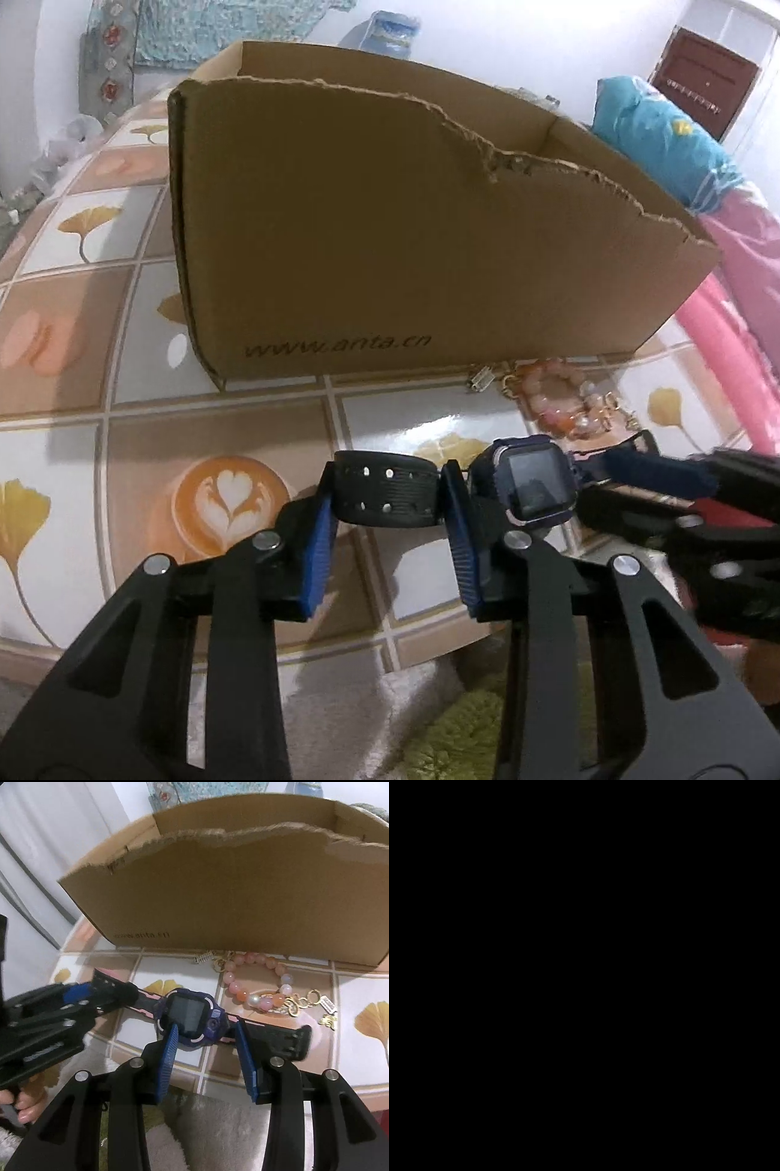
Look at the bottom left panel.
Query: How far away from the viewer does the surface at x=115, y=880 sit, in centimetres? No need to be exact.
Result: about 12 centimetres
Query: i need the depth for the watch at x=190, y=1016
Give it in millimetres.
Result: about 138 millimetres
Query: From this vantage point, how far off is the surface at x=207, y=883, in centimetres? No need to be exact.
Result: about 11 centimetres
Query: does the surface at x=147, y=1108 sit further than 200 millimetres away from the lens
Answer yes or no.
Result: no
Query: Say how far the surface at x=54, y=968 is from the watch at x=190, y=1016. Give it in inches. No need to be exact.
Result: about 11 inches
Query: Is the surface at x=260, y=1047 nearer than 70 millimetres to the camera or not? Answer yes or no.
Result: no
